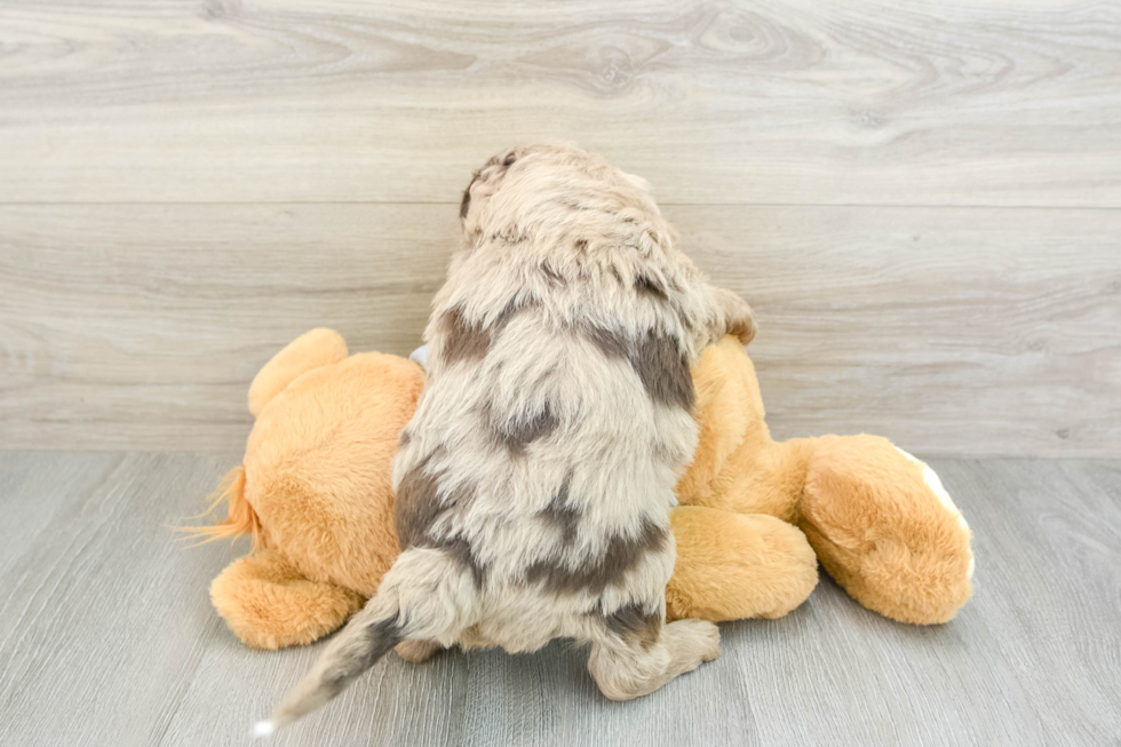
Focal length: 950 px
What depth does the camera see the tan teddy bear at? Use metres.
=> 0.562 m or so.
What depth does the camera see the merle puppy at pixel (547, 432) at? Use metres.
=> 0.449 m or so.
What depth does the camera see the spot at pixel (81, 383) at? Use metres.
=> 0.707 m or so.
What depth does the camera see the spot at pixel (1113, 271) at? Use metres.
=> 0.664 m or so.
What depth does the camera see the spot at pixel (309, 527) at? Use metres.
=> 0.529 m or so.
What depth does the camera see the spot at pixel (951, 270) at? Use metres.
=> 0.661 m or so.
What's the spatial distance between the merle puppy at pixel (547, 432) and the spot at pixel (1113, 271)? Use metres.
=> Approximately 0.459 m.
